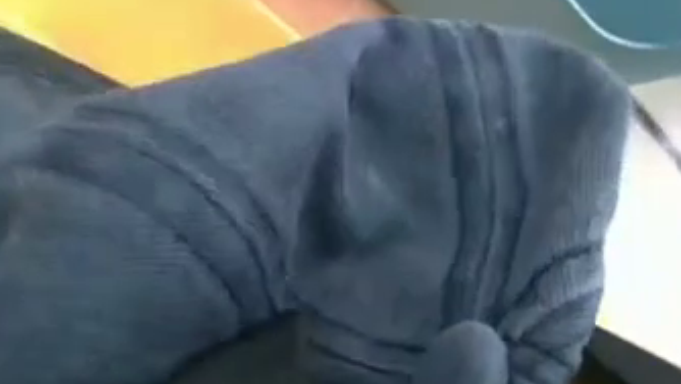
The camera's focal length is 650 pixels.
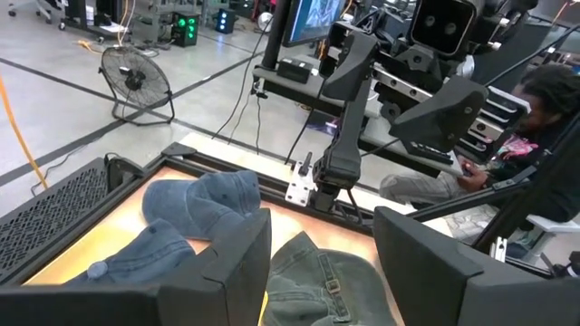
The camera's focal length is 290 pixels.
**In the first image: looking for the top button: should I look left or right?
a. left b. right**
b. right

